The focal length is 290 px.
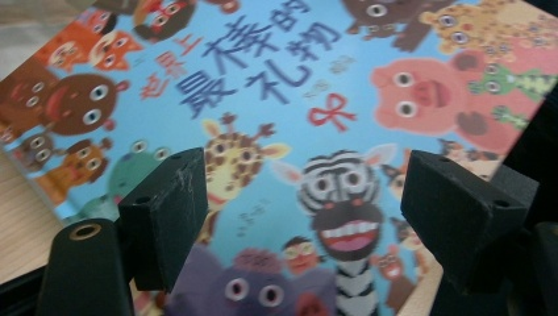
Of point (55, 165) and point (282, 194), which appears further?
point (55, 165)

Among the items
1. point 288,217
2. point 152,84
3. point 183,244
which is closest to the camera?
point 183,244

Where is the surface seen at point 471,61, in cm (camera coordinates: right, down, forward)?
(11.8, -5.9, 17.3)

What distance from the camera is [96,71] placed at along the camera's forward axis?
0.182 meters

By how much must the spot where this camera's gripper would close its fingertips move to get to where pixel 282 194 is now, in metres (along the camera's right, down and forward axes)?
(-0.008, 0.010, 0.022)

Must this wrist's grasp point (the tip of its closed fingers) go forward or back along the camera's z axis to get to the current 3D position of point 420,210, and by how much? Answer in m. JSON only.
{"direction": "back", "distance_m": 0.024}

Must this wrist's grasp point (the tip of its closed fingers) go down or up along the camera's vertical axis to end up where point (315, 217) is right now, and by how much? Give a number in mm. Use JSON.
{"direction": "down", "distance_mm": 20}

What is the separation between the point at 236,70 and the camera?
17.2 centimetres

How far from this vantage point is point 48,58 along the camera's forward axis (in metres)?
0.192

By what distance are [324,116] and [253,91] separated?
0.043 metres

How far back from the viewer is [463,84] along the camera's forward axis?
168mm

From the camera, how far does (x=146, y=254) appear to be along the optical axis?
67 mm

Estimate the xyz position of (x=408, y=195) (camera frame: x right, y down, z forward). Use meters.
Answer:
(0.044, 0.013, 0.096)

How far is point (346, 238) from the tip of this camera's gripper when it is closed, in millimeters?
45

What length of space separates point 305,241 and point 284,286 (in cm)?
2.2

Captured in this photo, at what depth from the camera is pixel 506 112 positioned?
15.8 centimetres

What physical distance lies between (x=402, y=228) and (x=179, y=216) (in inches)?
4.07

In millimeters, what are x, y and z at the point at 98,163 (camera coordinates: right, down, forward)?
(-101, 3, 159)

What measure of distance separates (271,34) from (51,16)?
33.0cm

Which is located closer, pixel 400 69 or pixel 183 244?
pixel 183 244

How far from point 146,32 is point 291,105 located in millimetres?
115

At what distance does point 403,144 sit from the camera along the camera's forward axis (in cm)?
15.7

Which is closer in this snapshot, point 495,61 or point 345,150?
point 345,150

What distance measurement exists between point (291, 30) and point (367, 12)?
5.8 centimetres

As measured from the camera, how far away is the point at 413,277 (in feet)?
0.409

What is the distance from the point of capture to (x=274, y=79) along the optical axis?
167mm

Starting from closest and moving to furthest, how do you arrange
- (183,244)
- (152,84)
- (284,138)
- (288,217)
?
(183,244) → (288,217) → (284,138) → (152,84)
